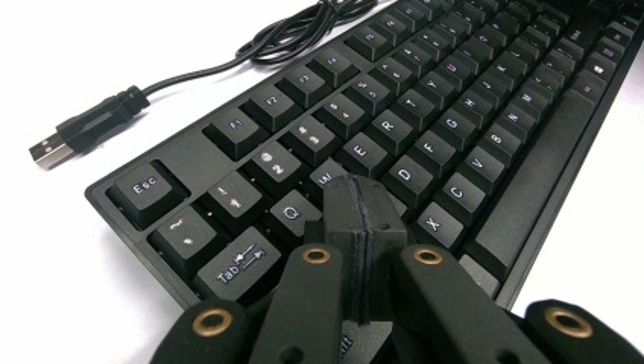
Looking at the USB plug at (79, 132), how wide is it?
Roughly 0.5 inches.
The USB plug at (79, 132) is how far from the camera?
Roughly 5.0 inches.
